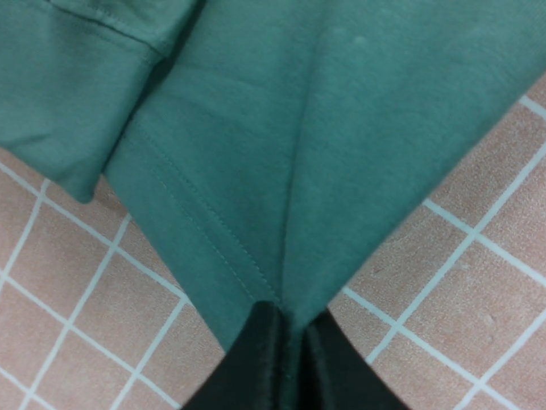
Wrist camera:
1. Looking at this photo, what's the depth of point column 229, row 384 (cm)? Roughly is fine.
8 cm
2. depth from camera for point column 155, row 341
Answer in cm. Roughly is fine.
24 cm
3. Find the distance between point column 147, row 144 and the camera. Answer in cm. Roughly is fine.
19 cm
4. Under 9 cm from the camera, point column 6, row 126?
Nope
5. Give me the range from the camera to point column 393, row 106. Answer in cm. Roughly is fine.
16 cm
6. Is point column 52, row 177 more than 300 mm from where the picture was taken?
Nope
